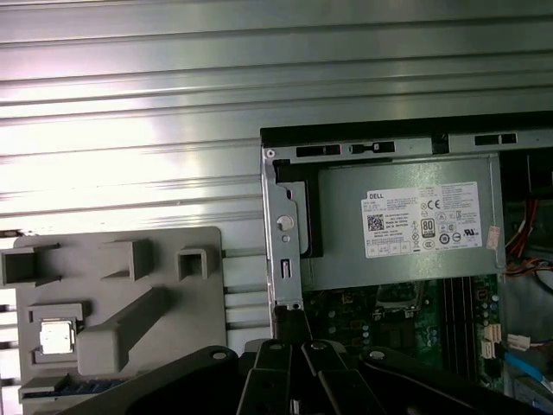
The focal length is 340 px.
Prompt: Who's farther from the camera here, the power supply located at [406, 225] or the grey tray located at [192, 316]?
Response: The grey tray is further away.

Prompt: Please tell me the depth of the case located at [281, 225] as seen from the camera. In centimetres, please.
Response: The case located at [281, 225] sits about 20.2 centimetres away.

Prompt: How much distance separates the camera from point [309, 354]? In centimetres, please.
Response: 11.2 centimetres, roughly.

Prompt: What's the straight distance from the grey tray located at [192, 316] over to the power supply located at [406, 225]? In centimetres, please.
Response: Estimated: 25.0 centimetres.

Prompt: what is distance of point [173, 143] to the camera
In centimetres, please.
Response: It's 37.0 centimetres away.

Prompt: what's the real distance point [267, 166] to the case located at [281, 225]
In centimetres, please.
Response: Close to 3.6 centimetres.

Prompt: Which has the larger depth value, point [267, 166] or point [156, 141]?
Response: Point [156, 141] lies farther out.

